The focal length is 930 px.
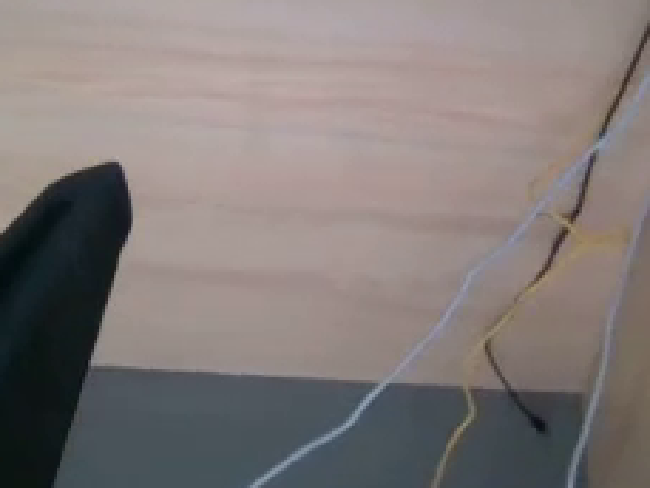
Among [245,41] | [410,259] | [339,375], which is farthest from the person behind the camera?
[339,375]

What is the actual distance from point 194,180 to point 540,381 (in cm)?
50.6

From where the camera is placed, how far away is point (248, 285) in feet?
3.640

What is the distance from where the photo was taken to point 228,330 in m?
1.179

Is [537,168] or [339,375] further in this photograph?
[339,375]

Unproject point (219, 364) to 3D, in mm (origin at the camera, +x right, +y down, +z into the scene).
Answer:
(-133, 156, 1232)

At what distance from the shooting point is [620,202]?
93.8 cm

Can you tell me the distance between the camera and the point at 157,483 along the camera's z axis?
3.710 feet

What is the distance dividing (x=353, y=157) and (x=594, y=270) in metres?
0.299

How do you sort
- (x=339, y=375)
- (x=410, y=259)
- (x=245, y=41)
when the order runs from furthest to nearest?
(x=339, y=375), (x=410, y=259), (x=245, y=41)

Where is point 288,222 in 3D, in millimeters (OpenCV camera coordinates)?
(-39, -21, 1029)

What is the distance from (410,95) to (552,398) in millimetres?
496

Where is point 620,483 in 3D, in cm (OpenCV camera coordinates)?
(31.2, 25.6, 98.4)

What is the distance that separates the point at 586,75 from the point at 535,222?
19.2 cm

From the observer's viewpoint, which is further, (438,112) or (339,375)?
(339,375)

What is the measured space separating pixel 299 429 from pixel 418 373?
0.535 feet

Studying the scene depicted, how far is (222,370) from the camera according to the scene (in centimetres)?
123.6

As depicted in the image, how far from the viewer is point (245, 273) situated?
1097 mm

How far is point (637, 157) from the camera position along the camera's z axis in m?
0.888

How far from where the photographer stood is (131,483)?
1132 mm

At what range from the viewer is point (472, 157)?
93.0 cm

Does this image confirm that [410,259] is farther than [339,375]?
No

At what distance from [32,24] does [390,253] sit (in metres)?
0.428
